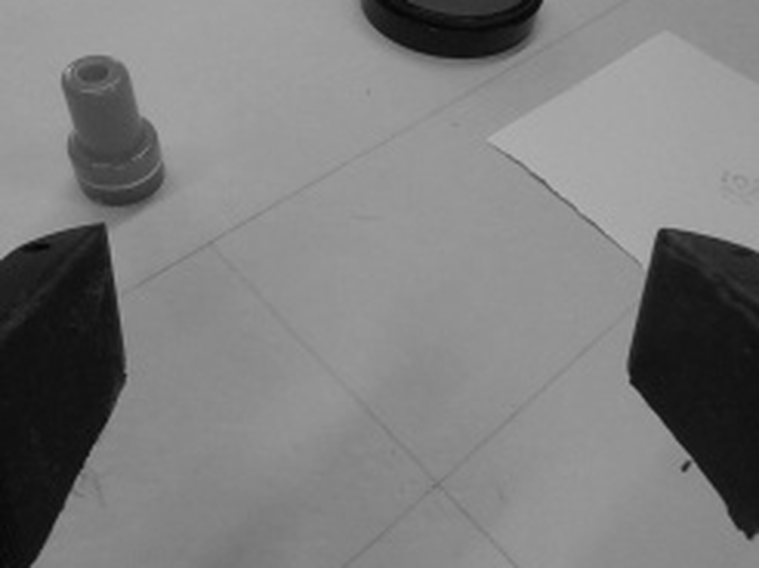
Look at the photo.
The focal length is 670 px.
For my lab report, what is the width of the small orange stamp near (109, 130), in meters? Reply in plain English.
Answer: The span of the small orange stamp near (109, 130) from edge to edge is 0.023 m.
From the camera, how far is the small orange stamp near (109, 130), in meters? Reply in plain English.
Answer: The range from the camera to the small orange stamp near (109, 130) is 0.182 m.
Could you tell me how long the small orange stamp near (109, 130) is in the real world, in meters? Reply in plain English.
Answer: At its longest, the small orange stamp near (109, 130) measures roughly 0.039 m.
